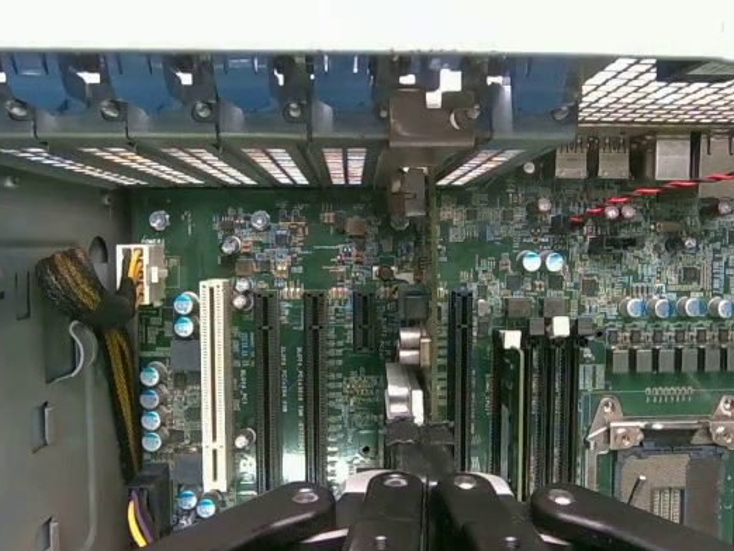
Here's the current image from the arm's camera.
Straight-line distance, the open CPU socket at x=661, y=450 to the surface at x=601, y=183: 12 cm.
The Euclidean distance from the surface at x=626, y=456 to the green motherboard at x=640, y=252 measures 9 cm.
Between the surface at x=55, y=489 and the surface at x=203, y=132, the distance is 14 cm.
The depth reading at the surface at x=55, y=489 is 19 cm.
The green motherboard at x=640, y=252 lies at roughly 24 cm from the camera.
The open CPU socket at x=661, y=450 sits 24 cm from the camera.
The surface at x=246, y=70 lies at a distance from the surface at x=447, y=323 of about 15 cm.
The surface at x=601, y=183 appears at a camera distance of 24 cm.
